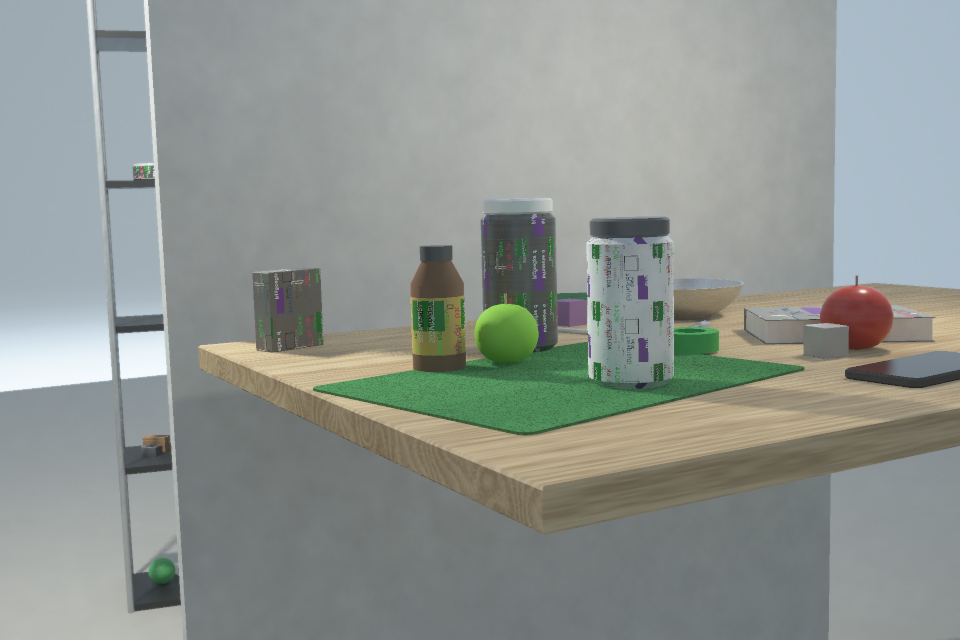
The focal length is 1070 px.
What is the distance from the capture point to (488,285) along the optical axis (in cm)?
107.0

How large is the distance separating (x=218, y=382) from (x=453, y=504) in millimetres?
385

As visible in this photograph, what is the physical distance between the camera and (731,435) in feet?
2.29

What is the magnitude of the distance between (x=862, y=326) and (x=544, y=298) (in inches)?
11.99

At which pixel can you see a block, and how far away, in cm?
(572, 312), 128.0 cm

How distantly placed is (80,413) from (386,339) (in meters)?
3.48

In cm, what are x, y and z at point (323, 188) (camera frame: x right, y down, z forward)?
(-20.0, -16.8, 136.1)

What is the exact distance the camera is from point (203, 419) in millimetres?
1311

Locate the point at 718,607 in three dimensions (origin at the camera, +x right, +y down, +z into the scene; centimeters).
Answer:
(39.6, 47.7, 176.8)

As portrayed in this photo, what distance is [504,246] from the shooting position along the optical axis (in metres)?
1.05

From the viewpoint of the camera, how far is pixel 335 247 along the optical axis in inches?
54.19

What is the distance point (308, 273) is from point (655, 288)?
45.1 cm

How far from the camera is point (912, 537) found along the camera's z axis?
8.357 feet

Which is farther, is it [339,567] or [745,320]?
[339,567]

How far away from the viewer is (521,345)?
3.216ft

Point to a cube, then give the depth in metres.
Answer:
(826,340), 0.994 metres

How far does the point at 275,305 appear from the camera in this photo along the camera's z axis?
1.13 m

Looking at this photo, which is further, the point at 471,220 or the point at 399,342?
the point at 471,220

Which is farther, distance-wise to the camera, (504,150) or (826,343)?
(504,150)
